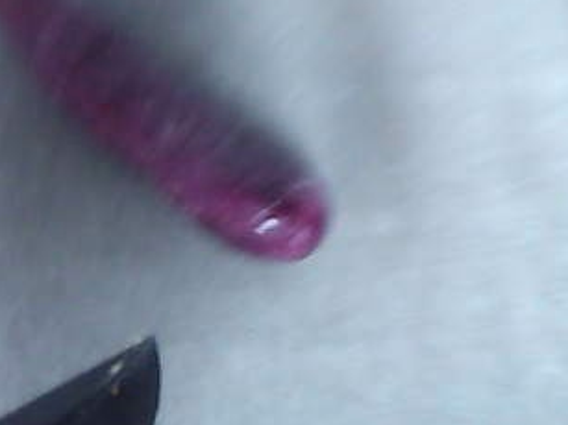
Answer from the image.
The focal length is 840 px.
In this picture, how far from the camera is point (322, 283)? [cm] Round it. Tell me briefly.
Estimated at 34 cm.
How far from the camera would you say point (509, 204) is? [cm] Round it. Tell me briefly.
Estimated at 36 cm.
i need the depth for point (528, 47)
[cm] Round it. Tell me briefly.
That's 38 cm.
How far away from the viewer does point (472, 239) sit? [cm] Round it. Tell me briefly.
Looks like 35 cm.
